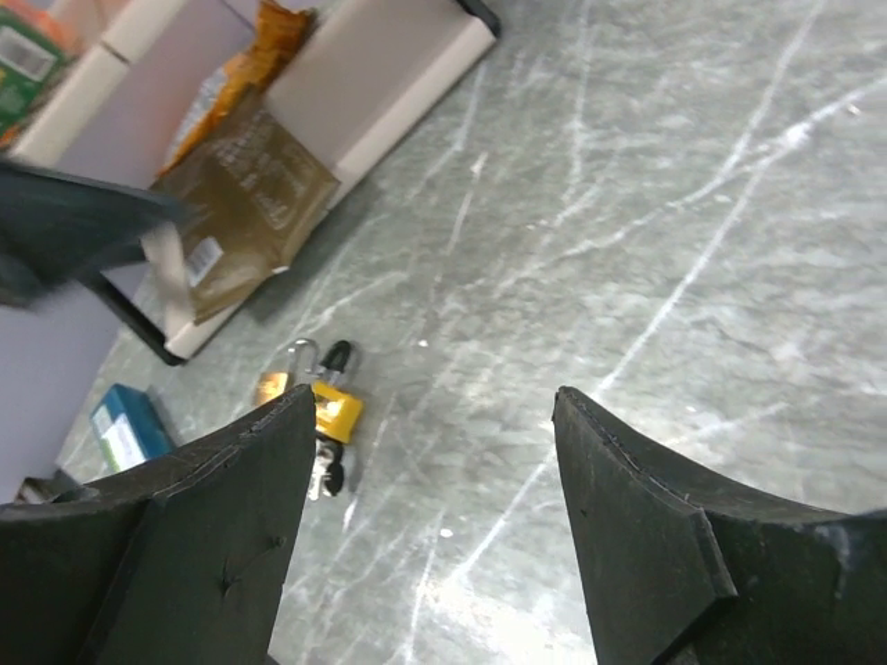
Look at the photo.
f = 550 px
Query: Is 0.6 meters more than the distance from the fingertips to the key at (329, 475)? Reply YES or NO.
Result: YES
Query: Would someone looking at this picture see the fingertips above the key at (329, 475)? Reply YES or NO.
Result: YES
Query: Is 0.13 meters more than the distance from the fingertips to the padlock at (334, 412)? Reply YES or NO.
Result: NO
